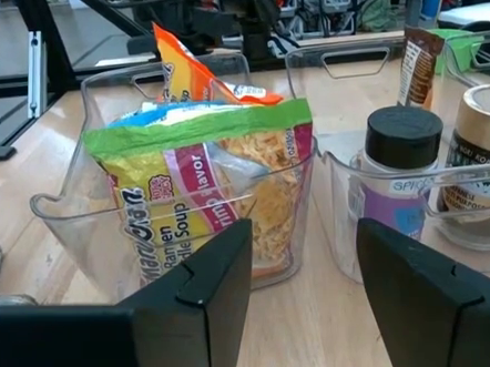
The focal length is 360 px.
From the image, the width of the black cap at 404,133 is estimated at 41 mm.
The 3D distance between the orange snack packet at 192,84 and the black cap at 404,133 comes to 177 mm.
